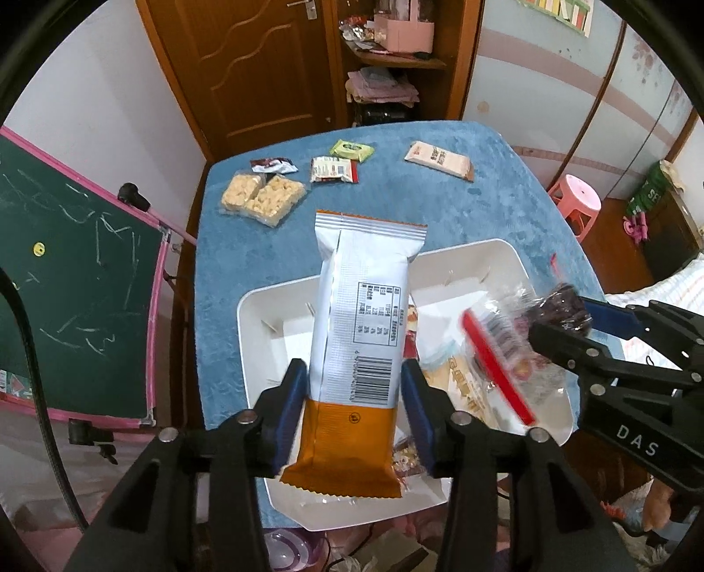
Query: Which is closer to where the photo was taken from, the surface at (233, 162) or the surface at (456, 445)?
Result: the surface at (456, 445)
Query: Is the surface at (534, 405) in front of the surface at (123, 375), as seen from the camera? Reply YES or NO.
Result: YES
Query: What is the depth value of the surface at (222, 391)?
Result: approx. 31 centimetres
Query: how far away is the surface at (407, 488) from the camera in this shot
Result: approx. 23 centimetres
